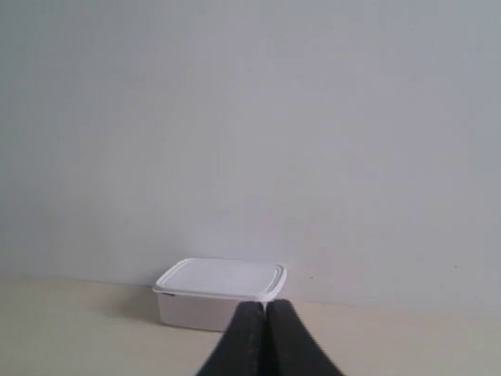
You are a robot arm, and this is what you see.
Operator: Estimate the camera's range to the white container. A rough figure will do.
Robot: ~66 cm
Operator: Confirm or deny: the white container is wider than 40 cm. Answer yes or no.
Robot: no
